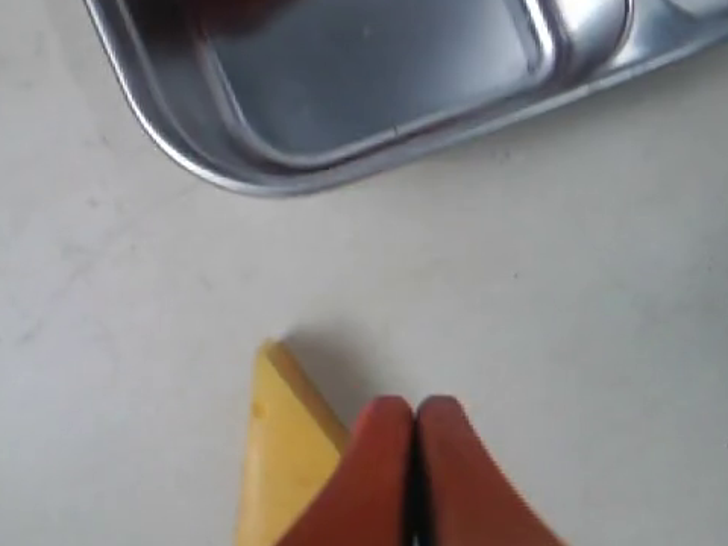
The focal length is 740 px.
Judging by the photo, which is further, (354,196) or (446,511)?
(354,196)

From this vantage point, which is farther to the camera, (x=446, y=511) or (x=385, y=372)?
(x=385, y=372)

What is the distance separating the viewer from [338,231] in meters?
0.239

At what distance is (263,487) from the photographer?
8.64 inches

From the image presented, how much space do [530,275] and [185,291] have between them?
0.110 metres

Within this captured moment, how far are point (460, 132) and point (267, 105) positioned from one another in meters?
0.081

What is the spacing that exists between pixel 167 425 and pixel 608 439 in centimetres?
14.1

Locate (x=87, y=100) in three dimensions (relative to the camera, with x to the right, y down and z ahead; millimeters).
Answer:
(-85, -53, 237)

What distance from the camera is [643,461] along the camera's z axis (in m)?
0.241

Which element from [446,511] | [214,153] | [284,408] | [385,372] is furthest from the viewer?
[385,372]

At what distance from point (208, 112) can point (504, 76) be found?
3.65 inches

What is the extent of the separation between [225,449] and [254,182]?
0.105 meters

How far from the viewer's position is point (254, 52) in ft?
0.774

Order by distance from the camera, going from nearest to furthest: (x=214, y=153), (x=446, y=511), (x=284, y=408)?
(x=446, y=511)
(x=214, y=153)
(x=284, y=408)

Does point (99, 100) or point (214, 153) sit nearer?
point (214, 153)

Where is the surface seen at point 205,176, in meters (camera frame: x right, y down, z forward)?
(-0.035, -0.021, 0.168)

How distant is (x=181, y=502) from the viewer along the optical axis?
241 mm

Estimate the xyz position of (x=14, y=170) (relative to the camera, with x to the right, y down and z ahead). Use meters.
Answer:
(-0.107, -0.032, 0.237)

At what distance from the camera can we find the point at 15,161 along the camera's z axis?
9.34 inches

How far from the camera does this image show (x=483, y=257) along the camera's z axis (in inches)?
9.41

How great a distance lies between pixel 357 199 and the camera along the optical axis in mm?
239

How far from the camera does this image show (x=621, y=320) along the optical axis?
240 millimetres

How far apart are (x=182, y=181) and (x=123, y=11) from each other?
2.85 inches
